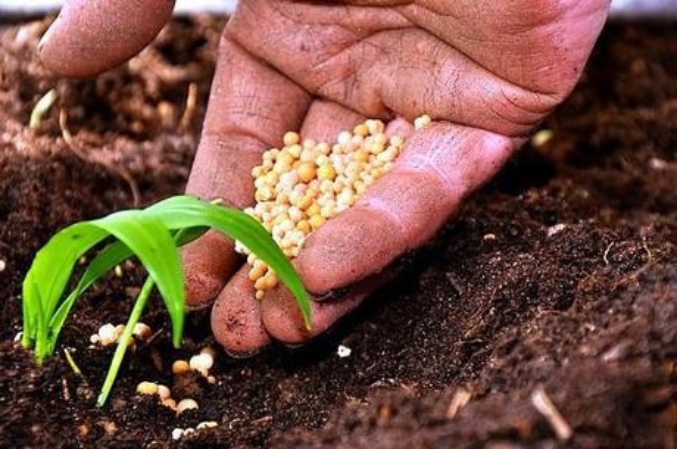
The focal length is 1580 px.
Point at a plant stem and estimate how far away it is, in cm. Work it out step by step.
Location: (125, 340)
Edge pixels: (99, 405), (149, 277)
Size in the image = √((149 - 99)² + (405 - 277)²) = 137 px
Real size ≈ 3.8 cm
Depth = focal length × real size / size in the image = 1580 × 3.8 / 137 = 43.8 cm
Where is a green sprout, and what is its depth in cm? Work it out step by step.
Location: (155, 258)
Edge pixels: (25, 299), (264, 231)
Size in the image = √((264 - 25)² + (299 - 231)²) = 248 px
Real size ≈ 6.6 cm
Depth = focal length × real size / size in the image = 1580 × 6.6 / 248 = 42.0 cm
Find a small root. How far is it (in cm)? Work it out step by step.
Location: (97, 159)
Edge pixels: (59, 124), (140, 196)
Size in the image = √((140 - 59)² + (196 - 124)²) = 108 px
Real size ≈ 3.9 cm
Depth = focal length × real size / size in the image = 1580 × 3.9 / 108 = 57.1 cm
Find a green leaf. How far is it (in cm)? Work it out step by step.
Location: (237, 231)
Edge pixels: (171, 198), (309, 302)
Size in the image = √((309 - 171)² + (302 - 198)²) = 173 px
Real size ≈ 4.6 cm
Depth = focal length × real size / size in the image = 1580 × 4.6 / 173 = 42.0 cm
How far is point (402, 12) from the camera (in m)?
0.504
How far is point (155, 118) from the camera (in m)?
0.628
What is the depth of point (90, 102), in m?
0.624
